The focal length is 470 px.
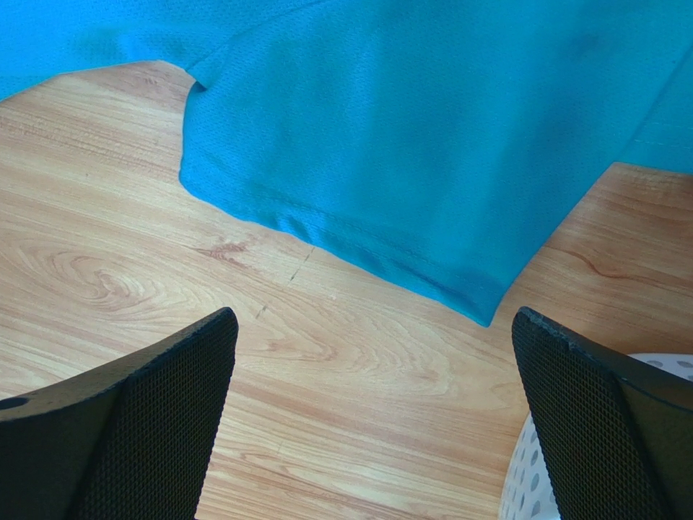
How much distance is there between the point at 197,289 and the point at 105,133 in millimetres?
77

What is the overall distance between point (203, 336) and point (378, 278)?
9.5 centimetres

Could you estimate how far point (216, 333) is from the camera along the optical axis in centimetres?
13.2

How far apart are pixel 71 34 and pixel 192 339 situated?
0.138 meters

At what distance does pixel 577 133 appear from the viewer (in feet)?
0.523

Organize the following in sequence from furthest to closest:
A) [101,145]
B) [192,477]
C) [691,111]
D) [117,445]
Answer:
[101,145], [691,111], [192,477], [117,445]

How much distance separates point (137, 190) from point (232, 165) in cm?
4.8

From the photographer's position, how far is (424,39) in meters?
0.156

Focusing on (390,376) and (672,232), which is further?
(390,376)

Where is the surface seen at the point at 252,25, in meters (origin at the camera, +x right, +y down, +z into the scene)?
(-0.033, -0.082, 0.165)

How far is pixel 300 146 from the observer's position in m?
0.181

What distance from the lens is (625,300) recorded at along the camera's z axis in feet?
0.607

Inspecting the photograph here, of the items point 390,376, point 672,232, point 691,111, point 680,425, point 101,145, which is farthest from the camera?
point 390,376

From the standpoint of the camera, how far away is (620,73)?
5.84 inches

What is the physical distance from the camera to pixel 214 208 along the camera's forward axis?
0.664 ft

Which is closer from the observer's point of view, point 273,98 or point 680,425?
point 680,425

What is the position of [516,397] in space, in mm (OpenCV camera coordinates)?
(82, 66, 218)

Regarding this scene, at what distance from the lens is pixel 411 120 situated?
0.169 meters

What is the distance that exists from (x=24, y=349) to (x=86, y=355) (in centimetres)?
3.7

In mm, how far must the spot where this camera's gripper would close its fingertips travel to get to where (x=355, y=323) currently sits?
68

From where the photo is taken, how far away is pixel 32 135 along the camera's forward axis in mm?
203

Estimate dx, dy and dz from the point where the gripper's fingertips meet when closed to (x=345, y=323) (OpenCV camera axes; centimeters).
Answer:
(-1.0, 1.3, 6.7)

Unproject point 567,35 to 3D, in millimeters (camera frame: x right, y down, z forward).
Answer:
(73, -74, 147)

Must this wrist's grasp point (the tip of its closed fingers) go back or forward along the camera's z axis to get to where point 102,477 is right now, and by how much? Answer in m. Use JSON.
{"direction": "back", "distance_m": 0.069}

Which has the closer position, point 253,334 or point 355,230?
point 355,230

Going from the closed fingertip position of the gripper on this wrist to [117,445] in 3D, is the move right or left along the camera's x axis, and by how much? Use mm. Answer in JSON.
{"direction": "left", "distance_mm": 50}
